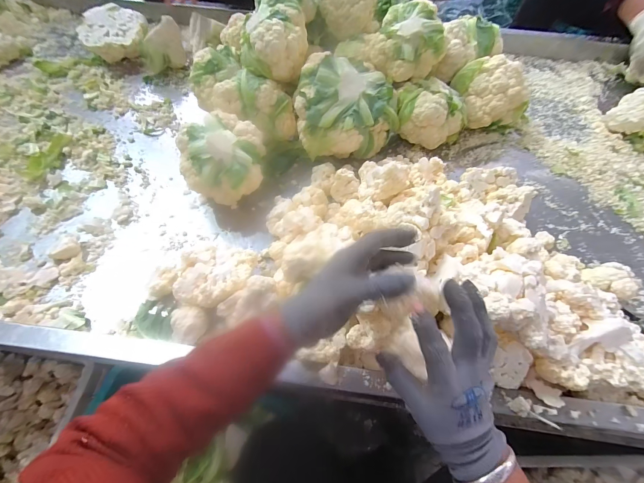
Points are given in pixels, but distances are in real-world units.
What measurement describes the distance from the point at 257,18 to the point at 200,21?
14.19 inches

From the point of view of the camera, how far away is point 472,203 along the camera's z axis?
20.97 inches

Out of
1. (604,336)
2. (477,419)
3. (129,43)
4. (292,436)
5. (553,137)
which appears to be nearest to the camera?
(477,419)

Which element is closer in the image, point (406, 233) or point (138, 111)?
point (406, 233)

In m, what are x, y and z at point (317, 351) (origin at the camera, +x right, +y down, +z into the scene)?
(-0.006, 0.139, 0.379)

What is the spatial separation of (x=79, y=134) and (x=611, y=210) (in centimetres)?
120.2

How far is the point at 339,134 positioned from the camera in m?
0.59

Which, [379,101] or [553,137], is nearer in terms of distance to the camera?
[379,101]

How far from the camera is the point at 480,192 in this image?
600 mm

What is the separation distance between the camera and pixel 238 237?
1.921 ft

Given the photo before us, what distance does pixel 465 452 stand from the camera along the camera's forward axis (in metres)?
0.27

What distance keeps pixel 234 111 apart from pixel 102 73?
0.56m

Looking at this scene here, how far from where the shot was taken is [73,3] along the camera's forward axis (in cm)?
102.8

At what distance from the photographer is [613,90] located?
2.928ft

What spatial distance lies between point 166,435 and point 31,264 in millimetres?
474

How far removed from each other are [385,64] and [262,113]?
0.28 meters

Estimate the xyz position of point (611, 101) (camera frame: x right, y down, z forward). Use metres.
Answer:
(0.844, -0.408, 0.870)

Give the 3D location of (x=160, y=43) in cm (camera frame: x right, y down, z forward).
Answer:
(-43.4, -53.0, 79.9)

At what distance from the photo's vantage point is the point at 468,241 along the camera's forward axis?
0.44 m

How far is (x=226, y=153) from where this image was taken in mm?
532

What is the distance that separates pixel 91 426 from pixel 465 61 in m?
0.91

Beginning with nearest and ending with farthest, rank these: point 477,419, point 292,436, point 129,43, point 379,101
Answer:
1. point 477,419
2. point 292,436
3. point 379,101
4. point 129,43

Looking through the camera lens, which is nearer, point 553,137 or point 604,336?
point 604,336
